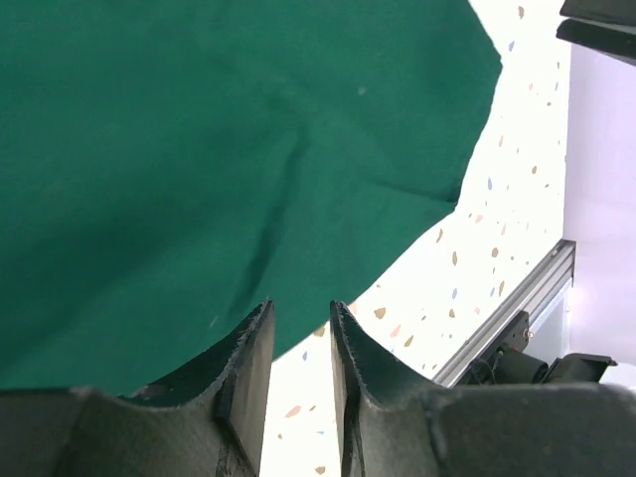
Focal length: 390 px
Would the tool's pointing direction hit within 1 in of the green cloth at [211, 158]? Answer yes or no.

no

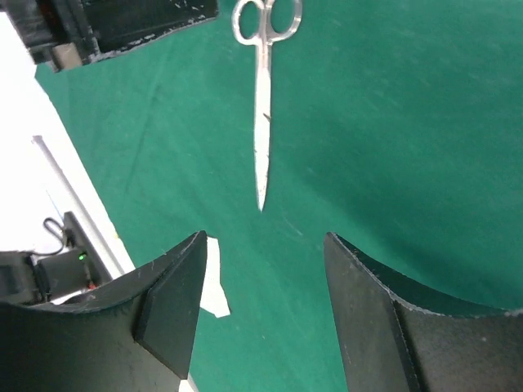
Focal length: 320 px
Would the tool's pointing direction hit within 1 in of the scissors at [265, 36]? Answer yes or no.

no

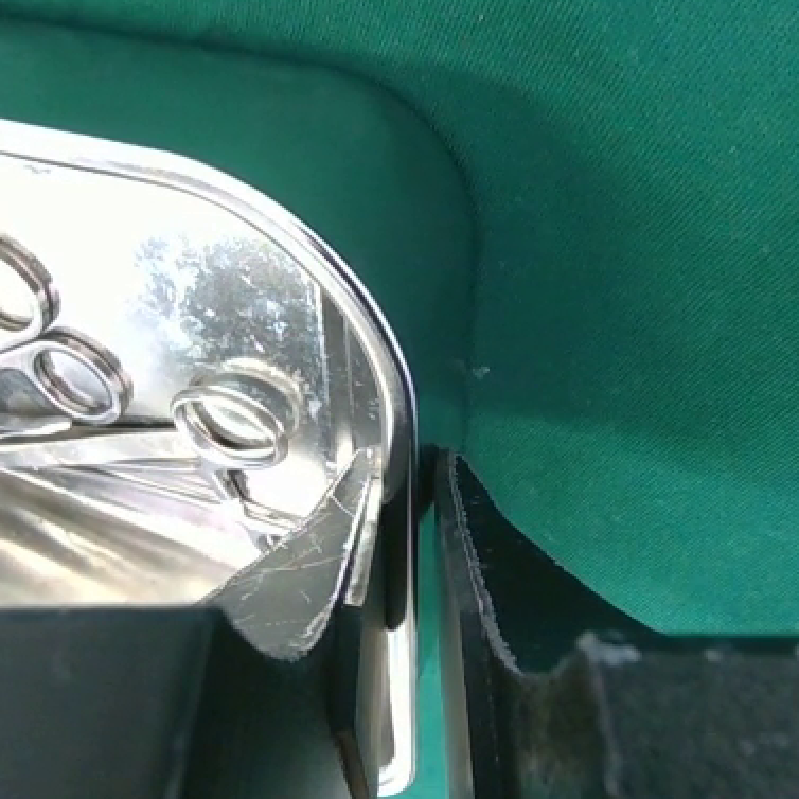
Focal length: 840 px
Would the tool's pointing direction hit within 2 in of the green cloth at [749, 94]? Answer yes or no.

no

